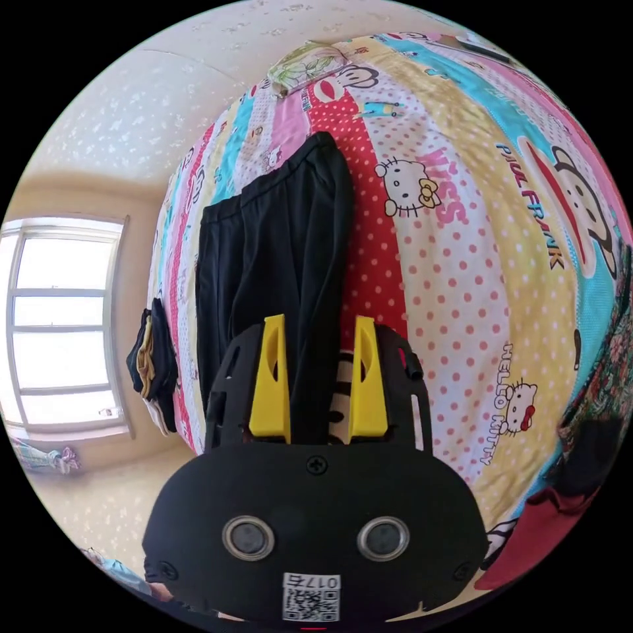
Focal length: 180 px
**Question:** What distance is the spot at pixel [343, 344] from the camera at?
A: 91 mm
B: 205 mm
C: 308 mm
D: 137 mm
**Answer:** B

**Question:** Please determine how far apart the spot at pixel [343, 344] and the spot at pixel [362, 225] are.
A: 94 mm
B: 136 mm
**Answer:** B

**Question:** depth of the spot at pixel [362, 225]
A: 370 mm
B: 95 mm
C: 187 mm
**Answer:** C

